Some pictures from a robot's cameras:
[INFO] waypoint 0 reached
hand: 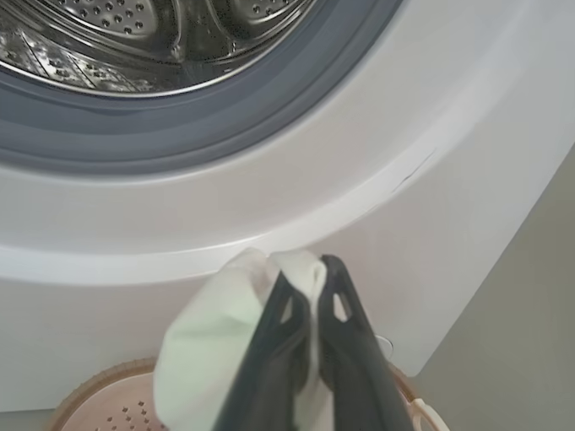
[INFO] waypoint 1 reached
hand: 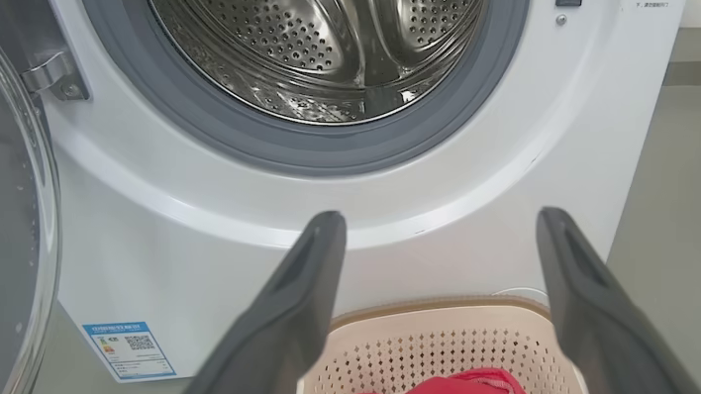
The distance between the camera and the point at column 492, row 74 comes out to 38.5 cm.
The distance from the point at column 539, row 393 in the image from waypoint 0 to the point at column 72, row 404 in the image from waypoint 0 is 48.7 cm.
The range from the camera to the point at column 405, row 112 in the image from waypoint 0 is 23.4 cm.
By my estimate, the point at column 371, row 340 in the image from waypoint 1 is 54.5 cm from the camera.
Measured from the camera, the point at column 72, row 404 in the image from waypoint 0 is 30.5 cm away.
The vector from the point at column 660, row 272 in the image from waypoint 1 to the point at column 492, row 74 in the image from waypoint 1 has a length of 49.0 cm.
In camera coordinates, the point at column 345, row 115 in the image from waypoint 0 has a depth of 23.4 cm.
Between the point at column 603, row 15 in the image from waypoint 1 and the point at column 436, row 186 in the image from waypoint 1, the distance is 21.4 cm.
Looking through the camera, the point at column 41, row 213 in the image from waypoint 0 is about 25.9 cm away.
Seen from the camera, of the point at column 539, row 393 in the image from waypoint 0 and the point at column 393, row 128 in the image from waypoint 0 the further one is the point at column 539, row 393 in the image from waypoint 0.
